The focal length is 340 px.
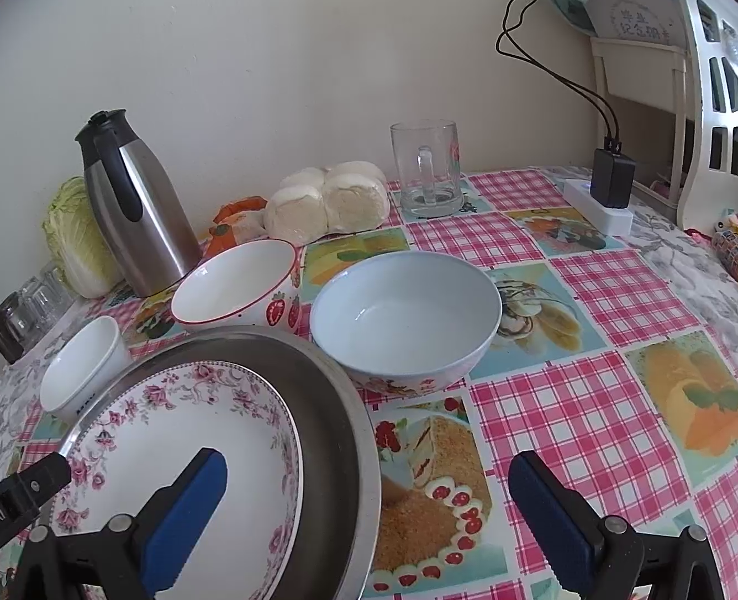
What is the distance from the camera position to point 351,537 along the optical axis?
0.095 m

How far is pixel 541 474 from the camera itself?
0.079 meters

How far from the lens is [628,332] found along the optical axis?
21.4 centimetres

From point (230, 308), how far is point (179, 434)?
5.40 inches

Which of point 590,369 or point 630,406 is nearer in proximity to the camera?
point 630,406

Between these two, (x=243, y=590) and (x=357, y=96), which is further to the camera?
(x=357, y=96)

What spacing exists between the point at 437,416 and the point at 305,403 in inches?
3.42

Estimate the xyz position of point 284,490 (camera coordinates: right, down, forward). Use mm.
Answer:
(-38, 83, 130)

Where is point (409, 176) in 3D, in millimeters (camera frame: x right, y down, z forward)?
(49, -152, 396)

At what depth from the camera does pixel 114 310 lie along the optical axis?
418 millimetres

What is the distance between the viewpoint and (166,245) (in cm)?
40.4

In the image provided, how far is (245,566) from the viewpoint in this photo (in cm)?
11.1

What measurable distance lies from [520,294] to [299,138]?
1.456 feet

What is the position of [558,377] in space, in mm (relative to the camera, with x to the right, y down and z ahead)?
(128, 48, 198)

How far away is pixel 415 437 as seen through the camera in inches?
7.38

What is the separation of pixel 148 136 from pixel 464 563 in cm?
70.3

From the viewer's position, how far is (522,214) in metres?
0.386

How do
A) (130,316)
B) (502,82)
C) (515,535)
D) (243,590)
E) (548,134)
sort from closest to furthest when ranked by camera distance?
(243,590) < (515,535) < (130,316) < (502,82) < (548,134)

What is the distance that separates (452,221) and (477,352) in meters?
0.265

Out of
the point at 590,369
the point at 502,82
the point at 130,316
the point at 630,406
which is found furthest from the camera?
the point at 502,82

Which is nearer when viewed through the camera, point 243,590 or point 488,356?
point 243,590

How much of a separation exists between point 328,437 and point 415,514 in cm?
6.8

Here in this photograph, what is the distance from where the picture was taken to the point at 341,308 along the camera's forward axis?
0.228 m
